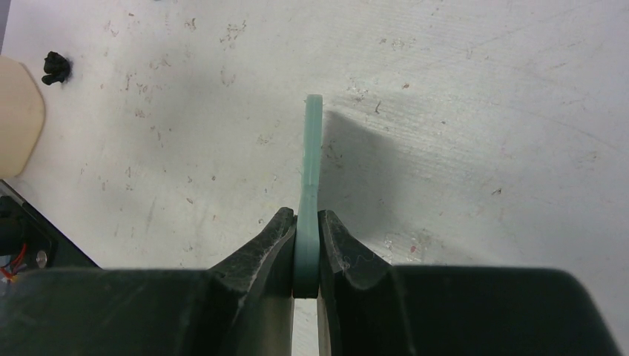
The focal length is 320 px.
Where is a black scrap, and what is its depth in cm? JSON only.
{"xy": [56, 64], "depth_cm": 48.7}
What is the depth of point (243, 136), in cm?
33.6
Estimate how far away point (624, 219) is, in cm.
19.6
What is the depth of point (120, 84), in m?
0.439
